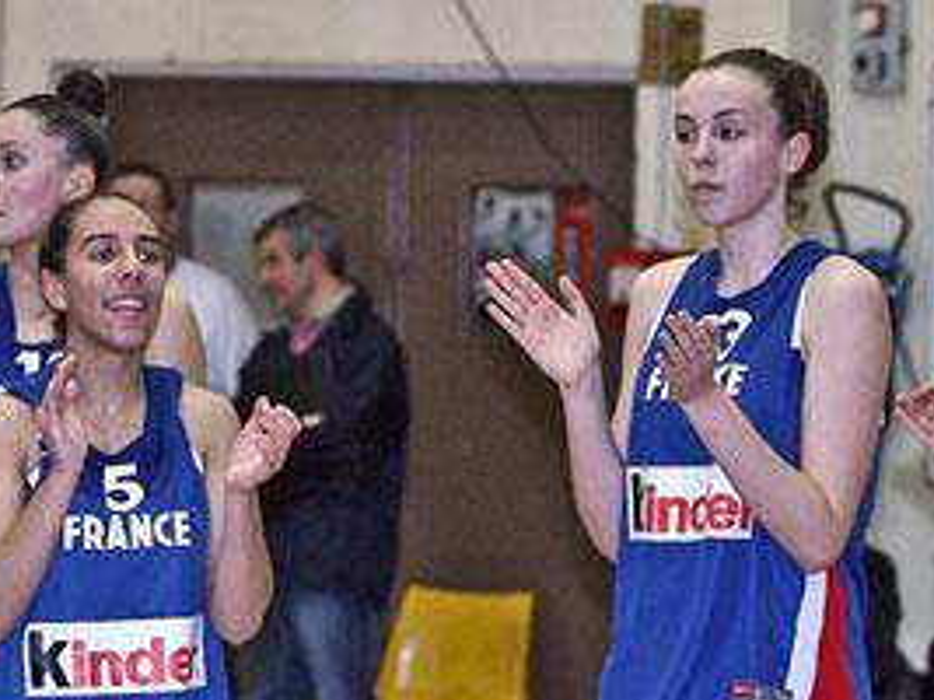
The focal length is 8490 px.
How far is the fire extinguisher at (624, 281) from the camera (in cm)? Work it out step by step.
Edge pixels: (674, 249), (607, 336)
Physical size ≈ 36.8 cm
Size in the image = sqrt((674 - 607)^2 + (336 - 249)^2) = 110 px
Distance from the camera = focal length * physical size / size in the image = 8490 * 36.8 / 110 = 2840.3 cm
